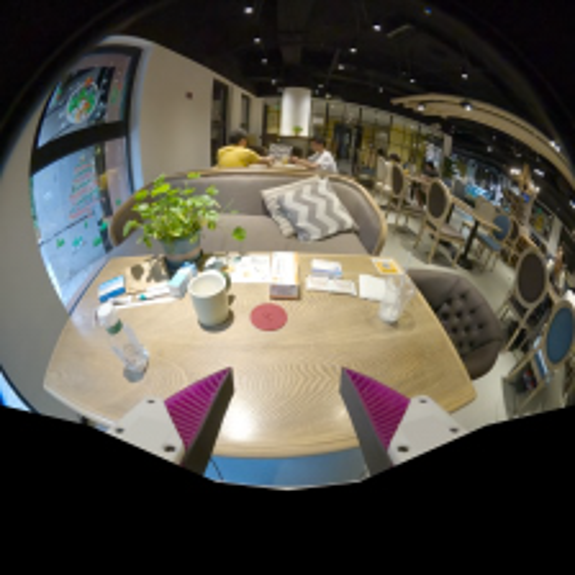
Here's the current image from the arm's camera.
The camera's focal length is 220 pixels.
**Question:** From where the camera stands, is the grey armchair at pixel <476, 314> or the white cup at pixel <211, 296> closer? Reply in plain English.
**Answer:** It's the white cup.

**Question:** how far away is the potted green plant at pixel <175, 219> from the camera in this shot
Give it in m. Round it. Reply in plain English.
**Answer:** Approximately 0.55 m.

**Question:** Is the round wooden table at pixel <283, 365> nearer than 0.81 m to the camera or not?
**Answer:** yep

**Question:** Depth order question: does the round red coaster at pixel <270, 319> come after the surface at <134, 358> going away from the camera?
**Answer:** yep

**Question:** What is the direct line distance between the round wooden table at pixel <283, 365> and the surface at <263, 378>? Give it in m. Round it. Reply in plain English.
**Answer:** It comes to 0.05 m.

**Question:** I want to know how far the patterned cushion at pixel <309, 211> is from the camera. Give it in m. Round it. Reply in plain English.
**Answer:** The depth is 1.31 m.

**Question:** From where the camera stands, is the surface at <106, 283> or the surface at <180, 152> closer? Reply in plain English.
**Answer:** the surface at <106, 283>

